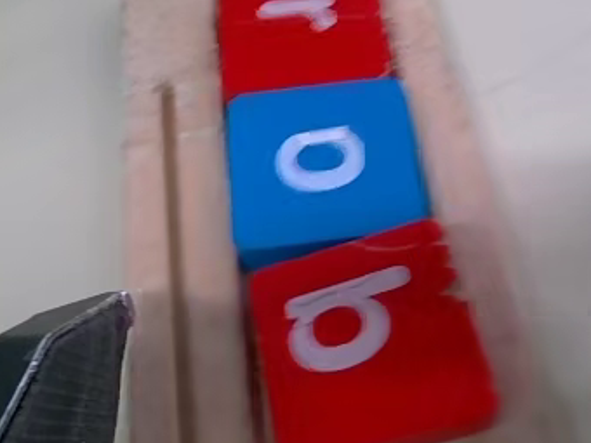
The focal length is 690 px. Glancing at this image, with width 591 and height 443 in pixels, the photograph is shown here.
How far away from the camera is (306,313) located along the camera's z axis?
0.328 feet

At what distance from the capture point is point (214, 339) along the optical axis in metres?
0.106

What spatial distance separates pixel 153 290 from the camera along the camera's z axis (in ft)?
0.367

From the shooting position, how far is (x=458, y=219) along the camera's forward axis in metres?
0.114

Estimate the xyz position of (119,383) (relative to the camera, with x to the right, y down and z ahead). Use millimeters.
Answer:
(-25, 23, 94)

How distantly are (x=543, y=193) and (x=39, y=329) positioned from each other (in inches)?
3.26

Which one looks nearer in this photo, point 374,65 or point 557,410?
point 557,410

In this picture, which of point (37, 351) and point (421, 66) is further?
point (421, 66)

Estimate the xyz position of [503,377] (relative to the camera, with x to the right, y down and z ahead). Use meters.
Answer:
(0.030, 0.023, 0.098)

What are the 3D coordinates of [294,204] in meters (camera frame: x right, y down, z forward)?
(0.000, -0.003, 0.113)

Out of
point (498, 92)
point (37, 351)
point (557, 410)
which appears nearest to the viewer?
point (37, 351)

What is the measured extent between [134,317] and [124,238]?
0.056 ft

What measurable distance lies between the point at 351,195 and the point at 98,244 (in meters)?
0.045

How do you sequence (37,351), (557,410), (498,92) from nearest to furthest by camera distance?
(37,351) < (557,410) < (498,92)

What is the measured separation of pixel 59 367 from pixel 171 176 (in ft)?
0.182

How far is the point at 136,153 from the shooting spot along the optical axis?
12.8 centimetres

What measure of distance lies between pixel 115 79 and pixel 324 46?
0.043 meters

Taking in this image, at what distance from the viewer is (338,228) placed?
10.9 cm

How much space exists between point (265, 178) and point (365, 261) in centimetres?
2.4

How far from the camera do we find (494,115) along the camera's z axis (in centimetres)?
12.6

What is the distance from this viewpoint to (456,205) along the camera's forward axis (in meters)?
0.115

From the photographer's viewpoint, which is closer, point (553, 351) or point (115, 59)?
point (553, 351)

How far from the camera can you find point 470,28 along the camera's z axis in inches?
5.40
